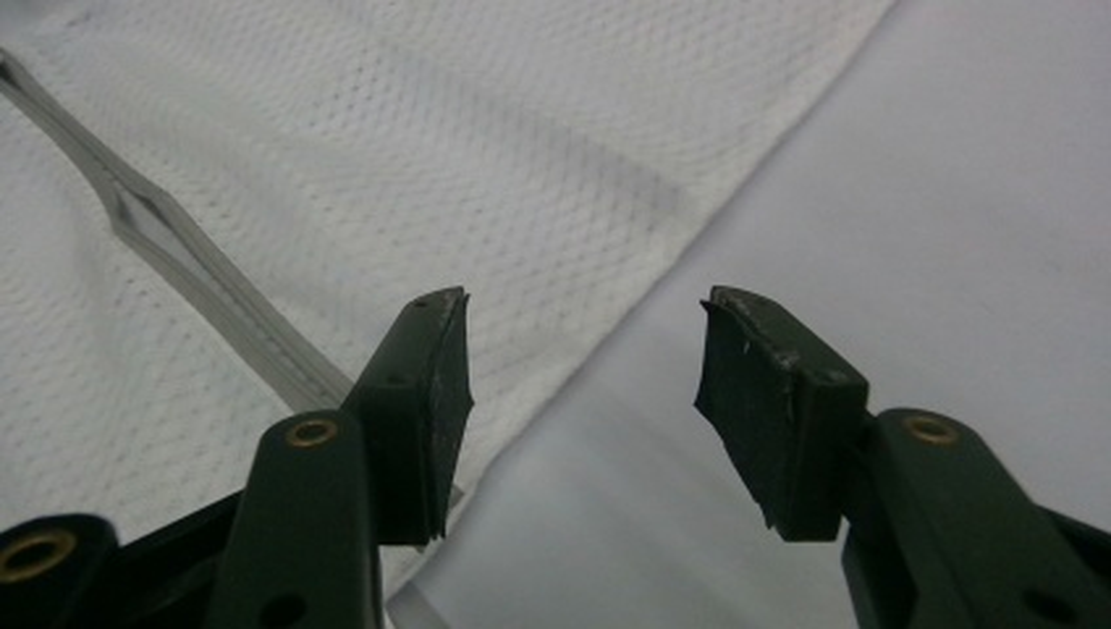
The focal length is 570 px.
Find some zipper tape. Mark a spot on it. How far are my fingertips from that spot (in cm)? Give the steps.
Where the fingertips would meet: pixel (599, 347), depth: about 11.2 cm
Zipper tape: pixel (197, 263), depth: about 18.3 cm
Ahead = object depth - fingertip depth = 18.3 - 11.2 = 7.1 cm
Right of the fingertips: about -12.4 cm
Down from the fingertips: about -2.3 cm
Total distance = sqrt(ahead^2 + right^2 + down^2) = sqrt(7.1^2 + (-12.4)^2 + (-2.3)^2) = 14.5 cm
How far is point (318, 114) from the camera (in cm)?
20.7
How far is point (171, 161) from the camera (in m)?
0.205
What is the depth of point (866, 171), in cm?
17.5
